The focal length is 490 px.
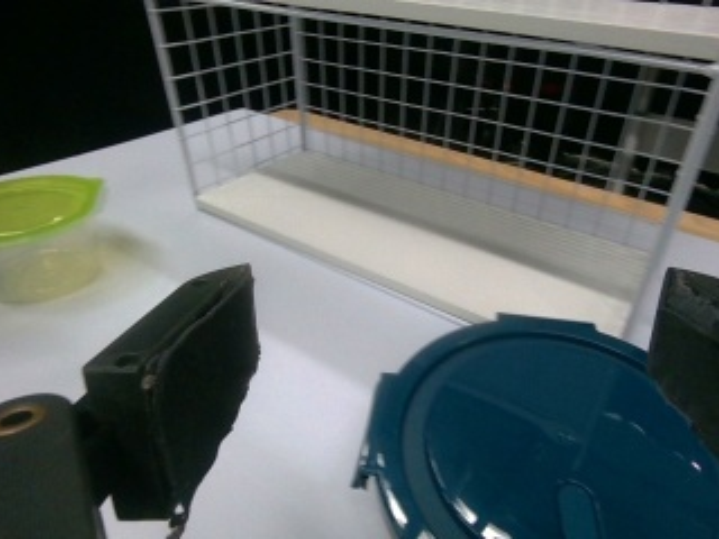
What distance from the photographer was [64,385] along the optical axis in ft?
1.007

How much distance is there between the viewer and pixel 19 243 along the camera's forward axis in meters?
0.332

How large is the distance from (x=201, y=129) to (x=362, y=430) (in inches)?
21.91

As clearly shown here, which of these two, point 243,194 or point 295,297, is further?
point 243,194

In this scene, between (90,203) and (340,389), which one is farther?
(90,203)

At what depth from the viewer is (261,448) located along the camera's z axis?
264 mm

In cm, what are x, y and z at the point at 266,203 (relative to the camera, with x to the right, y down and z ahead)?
(-8.7, -6.3, 47.2)

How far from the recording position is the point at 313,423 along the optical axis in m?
0.277

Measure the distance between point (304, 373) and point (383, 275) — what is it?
102 mm

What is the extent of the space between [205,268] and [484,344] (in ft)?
0.846

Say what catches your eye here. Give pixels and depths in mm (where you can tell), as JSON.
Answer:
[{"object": "white wire rack", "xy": [468, 135]}, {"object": "dark blue clip lid", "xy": [556, 439], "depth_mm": 189}]

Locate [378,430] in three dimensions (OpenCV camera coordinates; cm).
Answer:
(0.8, 6.3, 19.2)

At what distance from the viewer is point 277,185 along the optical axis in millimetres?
503

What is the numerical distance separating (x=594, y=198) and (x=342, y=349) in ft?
1.114

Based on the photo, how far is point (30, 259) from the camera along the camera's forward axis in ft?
1.161

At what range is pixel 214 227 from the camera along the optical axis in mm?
463

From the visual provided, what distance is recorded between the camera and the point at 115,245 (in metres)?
0.439

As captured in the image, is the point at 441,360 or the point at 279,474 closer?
the point at 441,360
